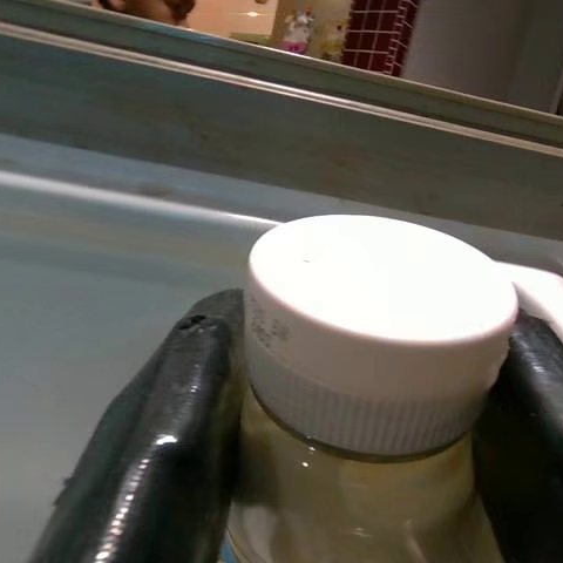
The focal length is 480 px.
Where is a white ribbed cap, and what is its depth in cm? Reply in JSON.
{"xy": [379, 319], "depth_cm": 5.8}
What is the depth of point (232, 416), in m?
0.068
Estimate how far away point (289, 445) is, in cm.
6.4
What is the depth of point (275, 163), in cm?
14.5
